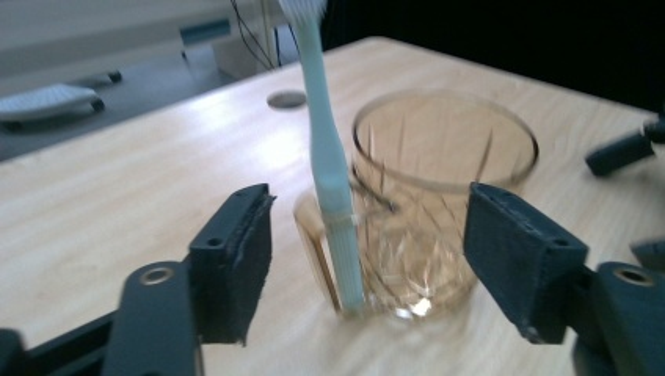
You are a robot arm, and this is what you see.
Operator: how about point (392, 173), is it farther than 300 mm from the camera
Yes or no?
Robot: no
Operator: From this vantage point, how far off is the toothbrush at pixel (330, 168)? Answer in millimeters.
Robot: 115 mm
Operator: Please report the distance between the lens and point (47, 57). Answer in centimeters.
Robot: 109.4 cm
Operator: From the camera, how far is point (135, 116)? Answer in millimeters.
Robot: 1598 mm
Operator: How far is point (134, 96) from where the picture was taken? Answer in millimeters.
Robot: 1771 mm
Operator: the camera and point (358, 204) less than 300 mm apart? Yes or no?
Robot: yes
